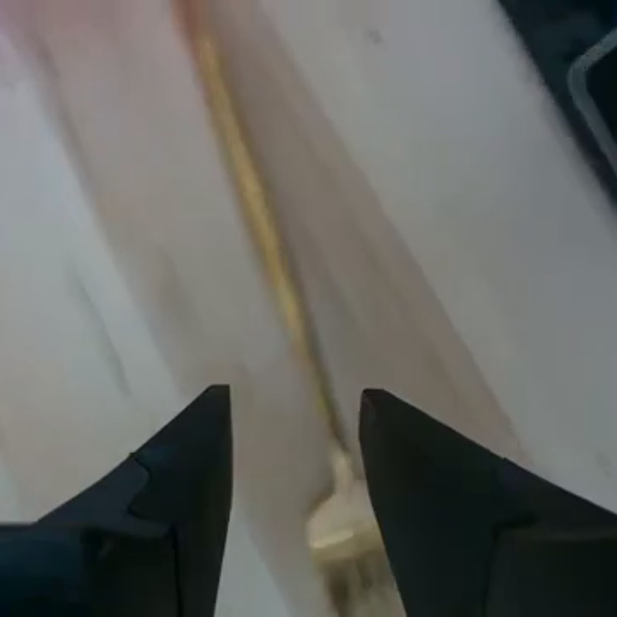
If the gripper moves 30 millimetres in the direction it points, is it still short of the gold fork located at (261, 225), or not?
yes
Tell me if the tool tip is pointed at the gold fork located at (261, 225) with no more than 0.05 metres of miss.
yes
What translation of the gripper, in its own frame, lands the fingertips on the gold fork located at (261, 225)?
left: 7 millimetres / up: 26 millimetres / forward: 56 millimetres
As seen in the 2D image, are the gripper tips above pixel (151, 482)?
yes
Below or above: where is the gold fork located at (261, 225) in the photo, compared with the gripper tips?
above
